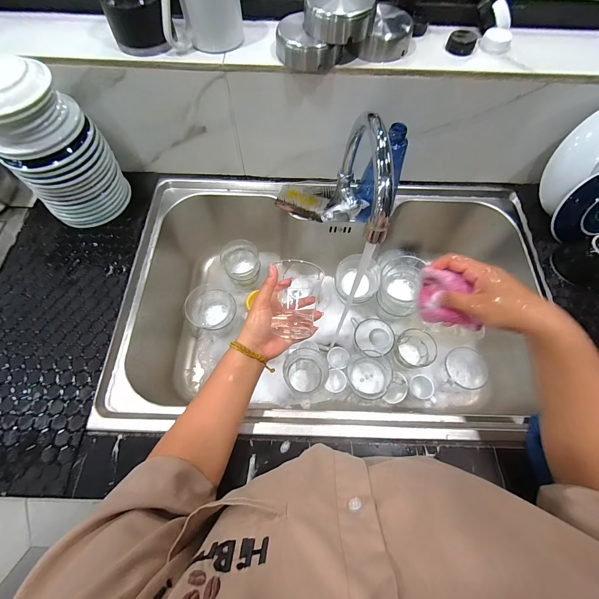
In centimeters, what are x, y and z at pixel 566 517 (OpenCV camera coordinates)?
(24.5, 20.0, 26.3)

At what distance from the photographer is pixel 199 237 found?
0.671 meters

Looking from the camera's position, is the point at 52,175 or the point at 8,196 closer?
the point at 52,175

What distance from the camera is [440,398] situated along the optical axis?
2.078 feet

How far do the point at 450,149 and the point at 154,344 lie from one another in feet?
2.184

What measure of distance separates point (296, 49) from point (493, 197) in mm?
485

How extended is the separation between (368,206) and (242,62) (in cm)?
30.7

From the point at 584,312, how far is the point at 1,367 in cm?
94.9

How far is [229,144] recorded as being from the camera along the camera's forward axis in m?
0.551

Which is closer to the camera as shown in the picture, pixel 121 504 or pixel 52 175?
pixel 121 504

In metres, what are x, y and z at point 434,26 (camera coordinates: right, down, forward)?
(0.226, -0.455, 0.479)

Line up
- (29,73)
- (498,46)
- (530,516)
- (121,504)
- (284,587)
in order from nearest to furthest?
(284,587) < (530,516) < (121,504) < (29,73) < (498,46)

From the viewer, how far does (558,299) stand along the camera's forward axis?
0.507 m

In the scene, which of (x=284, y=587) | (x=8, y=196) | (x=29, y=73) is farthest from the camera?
(x=8, y=196)

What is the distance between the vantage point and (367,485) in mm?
270

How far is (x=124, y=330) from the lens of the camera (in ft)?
1.566

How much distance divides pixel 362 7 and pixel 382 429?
599 mm

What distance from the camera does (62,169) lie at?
1.574 ft

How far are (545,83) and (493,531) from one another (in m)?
0.604

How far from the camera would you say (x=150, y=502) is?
277 millimetres

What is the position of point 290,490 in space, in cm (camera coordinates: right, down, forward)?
(-0.8, 17.0, 25.6)

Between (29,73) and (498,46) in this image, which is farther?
(498,46)

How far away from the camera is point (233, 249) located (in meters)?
0.669
